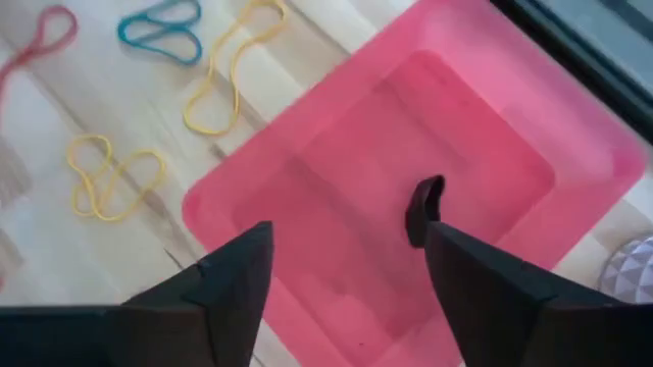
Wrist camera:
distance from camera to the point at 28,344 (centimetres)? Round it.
~4 centimetres.
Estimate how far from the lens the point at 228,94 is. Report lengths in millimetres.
~297 millimetres.
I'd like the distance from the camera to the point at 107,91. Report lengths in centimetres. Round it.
~30 centimetres.
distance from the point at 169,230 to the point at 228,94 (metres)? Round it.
~0.13 metres.
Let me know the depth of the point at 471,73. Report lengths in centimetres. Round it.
~30 centimetres.
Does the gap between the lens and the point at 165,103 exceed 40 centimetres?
No.
